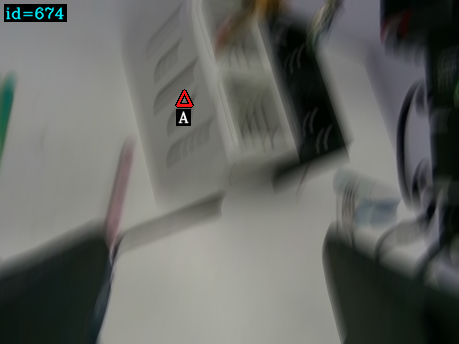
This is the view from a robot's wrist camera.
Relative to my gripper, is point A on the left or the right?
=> Left.
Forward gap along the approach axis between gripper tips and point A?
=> 23.6 cm.
